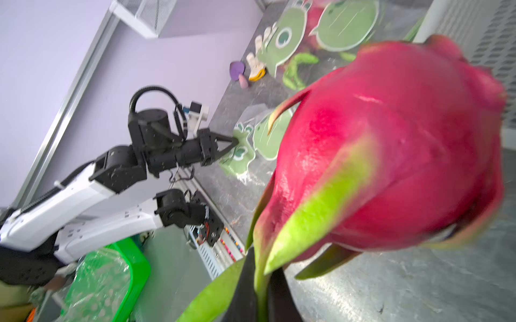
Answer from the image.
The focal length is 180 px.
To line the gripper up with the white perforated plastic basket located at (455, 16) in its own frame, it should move 10.2 inches to the right and 5.4 inches up.
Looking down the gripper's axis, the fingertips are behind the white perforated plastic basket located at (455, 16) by 9.1 inches.
